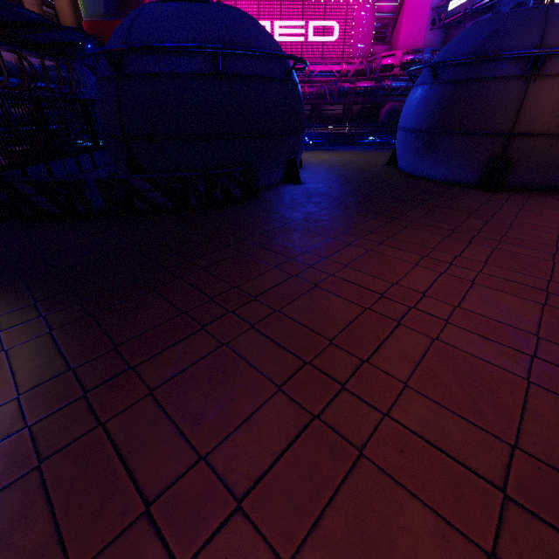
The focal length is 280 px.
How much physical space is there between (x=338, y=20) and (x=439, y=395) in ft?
161

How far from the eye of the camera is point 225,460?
2176mm

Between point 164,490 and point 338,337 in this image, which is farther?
point 338,337

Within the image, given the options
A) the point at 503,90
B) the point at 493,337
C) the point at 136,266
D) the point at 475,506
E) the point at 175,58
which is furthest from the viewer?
the point at 503,90

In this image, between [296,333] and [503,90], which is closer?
[296,333]

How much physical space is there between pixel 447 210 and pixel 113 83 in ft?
32.9

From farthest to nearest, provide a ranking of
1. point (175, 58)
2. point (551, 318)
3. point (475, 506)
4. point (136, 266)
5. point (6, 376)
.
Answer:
point (175, 58)
point (136, 266)
point (551, 318)
point (6, 376)
point (475, 506)

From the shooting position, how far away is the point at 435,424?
2424mm

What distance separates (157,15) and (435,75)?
362 inches

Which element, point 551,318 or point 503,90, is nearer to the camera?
point 551,318

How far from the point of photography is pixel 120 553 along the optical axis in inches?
67.7

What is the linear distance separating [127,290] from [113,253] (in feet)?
5.12

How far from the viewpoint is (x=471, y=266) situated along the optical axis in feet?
16.0

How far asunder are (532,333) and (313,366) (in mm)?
2774

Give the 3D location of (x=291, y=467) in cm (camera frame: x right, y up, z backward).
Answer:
(9, -144, -213)

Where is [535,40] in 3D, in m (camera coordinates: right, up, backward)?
(7.50, 6.98, -8.17)

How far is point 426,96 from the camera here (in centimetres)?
1034

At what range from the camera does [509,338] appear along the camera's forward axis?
3.33 metres

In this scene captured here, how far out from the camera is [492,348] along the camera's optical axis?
3.19 metres

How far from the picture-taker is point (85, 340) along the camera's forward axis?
3.34 m

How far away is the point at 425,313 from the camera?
376 cm

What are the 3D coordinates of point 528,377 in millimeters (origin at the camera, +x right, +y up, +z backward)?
(2534, -998, -2840)

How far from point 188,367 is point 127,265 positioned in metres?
2.87
